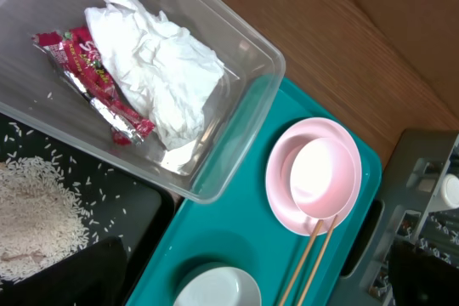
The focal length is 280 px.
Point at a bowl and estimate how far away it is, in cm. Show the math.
Position in the image: (217, 285)
Opposite edges: (180, 284), (257, 284)
Size in the image = 257 - 180 = 77 px
True size ≈ 10.2 cm
Distance = focal length × true size / size in the image = 280 × 10.2 / 77 = 37.1 cm
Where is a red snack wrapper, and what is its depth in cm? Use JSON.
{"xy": [69, 46], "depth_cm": 27.1}
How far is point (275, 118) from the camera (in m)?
0.421
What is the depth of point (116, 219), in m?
0.333
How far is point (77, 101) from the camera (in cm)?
30.6
